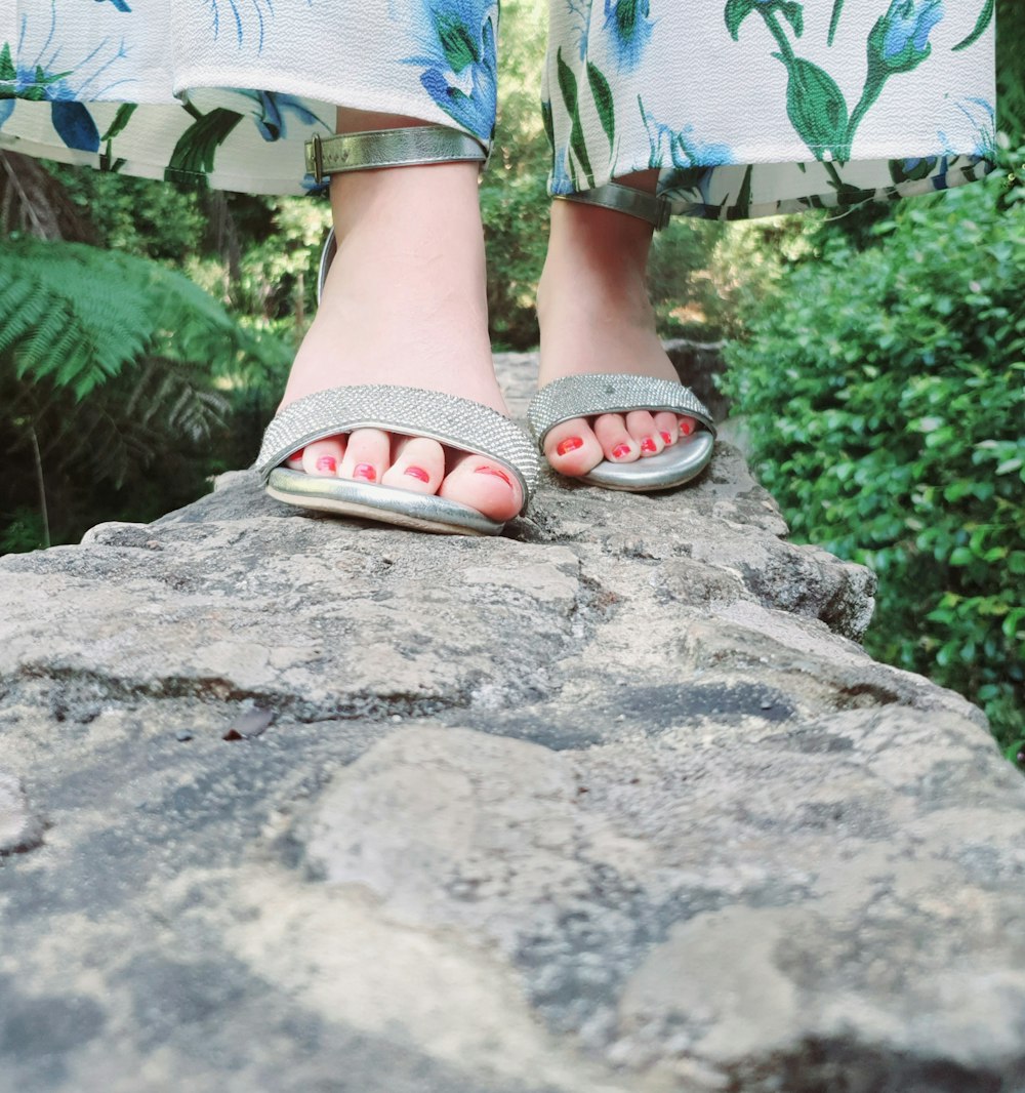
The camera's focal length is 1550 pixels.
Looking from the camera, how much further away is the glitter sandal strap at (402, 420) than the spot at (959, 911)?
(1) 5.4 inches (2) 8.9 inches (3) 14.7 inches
(2)
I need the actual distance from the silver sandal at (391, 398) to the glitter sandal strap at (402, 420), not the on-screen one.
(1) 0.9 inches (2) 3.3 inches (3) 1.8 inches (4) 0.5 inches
(4)
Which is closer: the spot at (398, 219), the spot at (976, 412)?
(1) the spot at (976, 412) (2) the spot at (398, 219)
(2)
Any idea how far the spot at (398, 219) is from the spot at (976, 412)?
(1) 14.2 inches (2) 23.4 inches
(1)
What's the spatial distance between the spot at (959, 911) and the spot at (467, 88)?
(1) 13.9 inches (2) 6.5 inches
(1)
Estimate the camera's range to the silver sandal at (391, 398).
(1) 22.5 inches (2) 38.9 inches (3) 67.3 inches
(1)
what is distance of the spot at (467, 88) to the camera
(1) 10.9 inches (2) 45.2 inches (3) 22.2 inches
(3)
